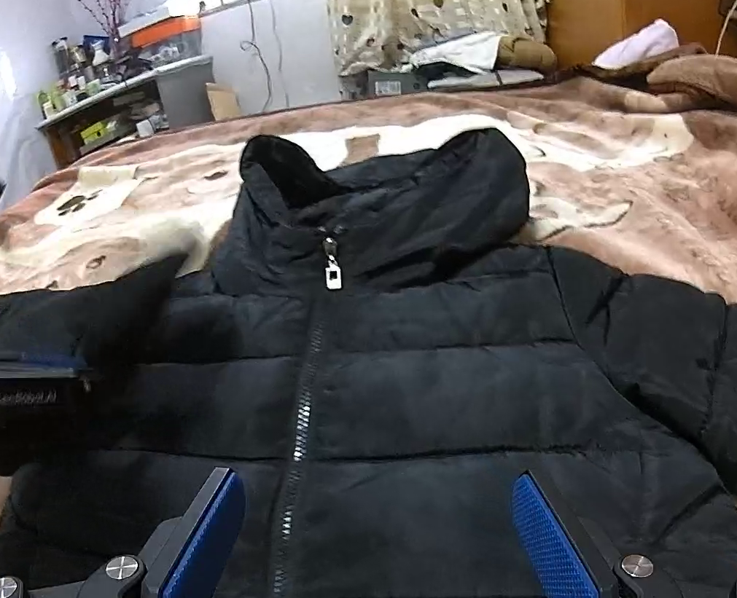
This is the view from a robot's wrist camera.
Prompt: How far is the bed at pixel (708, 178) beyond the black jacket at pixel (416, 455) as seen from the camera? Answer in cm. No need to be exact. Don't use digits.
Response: Twenty-four centimetres.

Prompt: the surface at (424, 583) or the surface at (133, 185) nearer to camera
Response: The surface at (424, 583).

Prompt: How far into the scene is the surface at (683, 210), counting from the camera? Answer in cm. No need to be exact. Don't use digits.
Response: Forty-five centimetres.

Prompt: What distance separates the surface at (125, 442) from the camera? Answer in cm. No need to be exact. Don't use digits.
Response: Twenty-five centimetres.

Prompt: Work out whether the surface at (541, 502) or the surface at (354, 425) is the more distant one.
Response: The surface at (354, 425).

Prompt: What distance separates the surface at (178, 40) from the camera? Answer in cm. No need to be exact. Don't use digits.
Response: One hundred sixty-five centimetres.

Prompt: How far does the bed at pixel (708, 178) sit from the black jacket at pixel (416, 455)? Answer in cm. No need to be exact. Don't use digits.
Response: Fifty-five centimetres.

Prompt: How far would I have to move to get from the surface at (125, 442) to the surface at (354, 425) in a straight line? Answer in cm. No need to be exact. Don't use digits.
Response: Fifteen centimetres.

